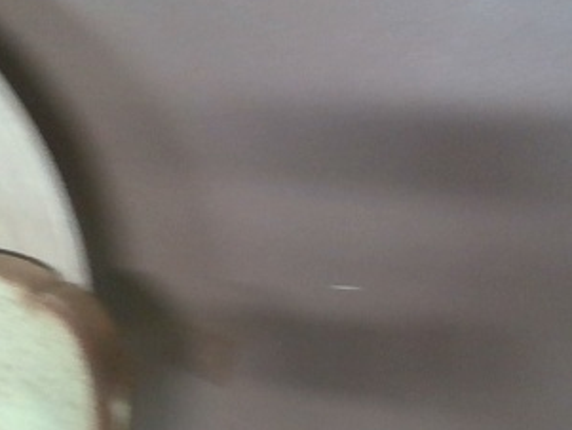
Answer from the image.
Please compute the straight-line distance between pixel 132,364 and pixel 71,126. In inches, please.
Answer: Best guess: 4.3 inches.
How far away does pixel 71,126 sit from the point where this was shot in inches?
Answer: I'd say 12.6 inches.
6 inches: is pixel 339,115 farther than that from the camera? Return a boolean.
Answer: true
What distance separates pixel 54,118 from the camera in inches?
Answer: 12.7 inches from the camera.
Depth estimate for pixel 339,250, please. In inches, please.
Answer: Estimated at 11.6 inches.
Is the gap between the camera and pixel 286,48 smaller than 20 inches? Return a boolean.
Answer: true
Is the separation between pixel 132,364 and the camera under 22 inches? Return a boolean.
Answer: true
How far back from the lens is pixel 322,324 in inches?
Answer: It's 12.0 inches away.
